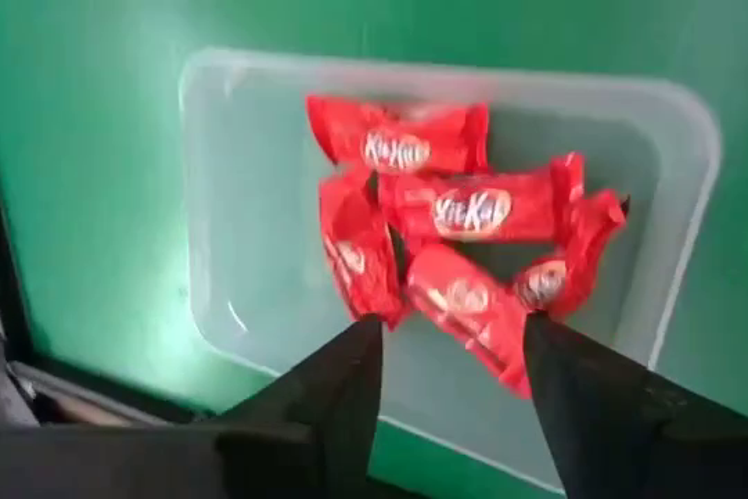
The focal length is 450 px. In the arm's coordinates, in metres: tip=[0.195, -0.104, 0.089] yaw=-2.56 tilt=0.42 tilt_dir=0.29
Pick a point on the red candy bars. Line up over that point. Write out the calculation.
Red candy bars: pixel (446, 250)
Where the gripper would land: (523, 254)
Gap right in the picture ≈ -0.029 m
Gap up in the picture ≈ 0.003 m
Picture right, in the arm's axes = (cos(yaw), sin(yaw)) = (cos(-2.56), sin(-2.56)) = (-0.836, -0.549)
Picture up, in the arm's axes = (-sin(yaw), cos(yaw)) = (0.549, -0.836)
Move = gap right * picture right + gap up * picture up = -0.029 * (-0.836, -0.549) + 0.003 * (0.549, -0.836) = (0.026, 0.013) m
Target = tip + move = (0.195, -0.104) + (0.026, 0.013) = (0.221, -0.091) m
Distance to move = sqrt(0.026^2 + 0.013^2) = 0.029 m
Already lined up (within 0.02 m)? 0.029 >= 0.02, so no
